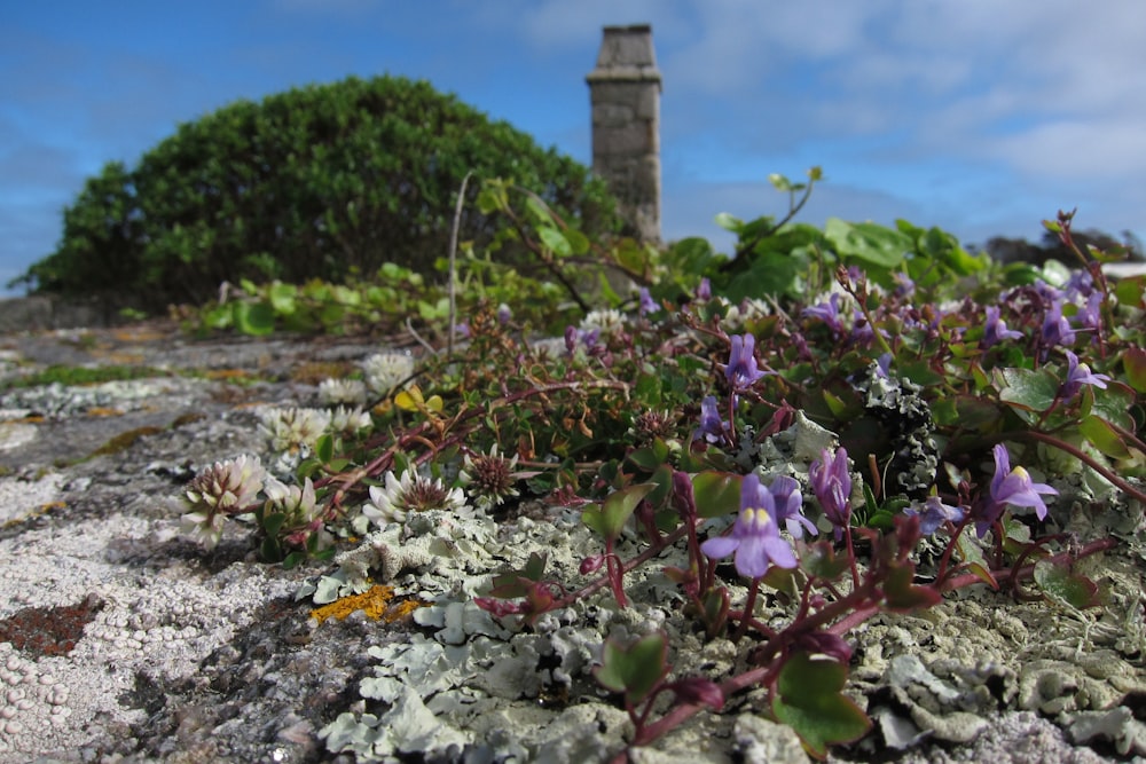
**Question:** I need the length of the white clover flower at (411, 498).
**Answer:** approx. 1.8 centimeters

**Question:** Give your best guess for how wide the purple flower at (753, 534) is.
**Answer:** approx. 1.1 centimeters

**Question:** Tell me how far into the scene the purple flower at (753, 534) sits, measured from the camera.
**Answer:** approx. 13.9 centimeters

